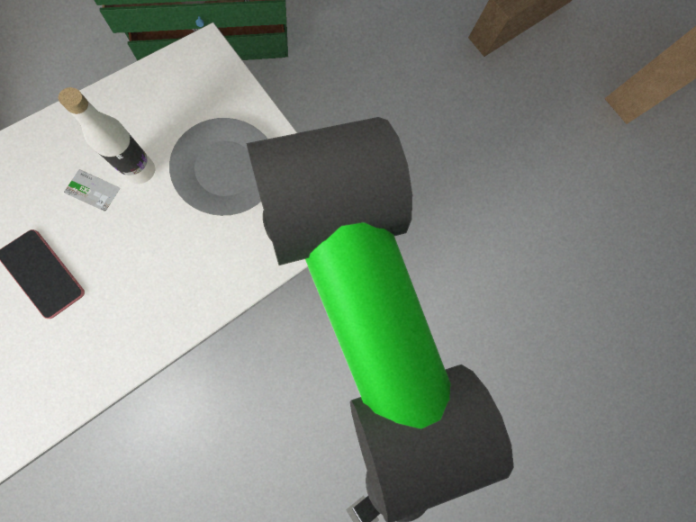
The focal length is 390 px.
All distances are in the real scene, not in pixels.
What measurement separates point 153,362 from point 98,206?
0.314m

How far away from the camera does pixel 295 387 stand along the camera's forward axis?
1.594m

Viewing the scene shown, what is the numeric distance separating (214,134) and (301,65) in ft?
4.334

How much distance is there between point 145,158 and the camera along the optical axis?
28.06 inches

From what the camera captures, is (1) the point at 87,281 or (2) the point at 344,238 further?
(1) the point at 87,281

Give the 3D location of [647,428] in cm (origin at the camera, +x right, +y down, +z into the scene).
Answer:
(135.7, 76.0, 173.5)

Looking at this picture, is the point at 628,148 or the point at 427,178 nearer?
the point at 427,178

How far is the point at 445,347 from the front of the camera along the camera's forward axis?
5.580 feet

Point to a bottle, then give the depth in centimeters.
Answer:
(109,138), 60.6 centimeters

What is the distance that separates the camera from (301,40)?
6.311 feet

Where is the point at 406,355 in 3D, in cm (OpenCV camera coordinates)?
(4.5, 7.4, 29.8)

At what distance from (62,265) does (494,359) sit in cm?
161.2

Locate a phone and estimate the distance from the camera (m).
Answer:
(40,274), 0.690 m

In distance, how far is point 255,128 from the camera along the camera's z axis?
78.6 cm

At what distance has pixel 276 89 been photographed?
185.5cm

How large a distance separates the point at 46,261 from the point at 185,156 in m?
0.313

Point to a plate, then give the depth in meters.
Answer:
(216, 166), 0.772 meters

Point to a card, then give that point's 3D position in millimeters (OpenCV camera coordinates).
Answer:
(92,190), at (-487, -135, 737)

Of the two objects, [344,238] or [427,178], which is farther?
[427,178]

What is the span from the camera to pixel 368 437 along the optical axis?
29.8cm

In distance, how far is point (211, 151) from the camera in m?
0.777
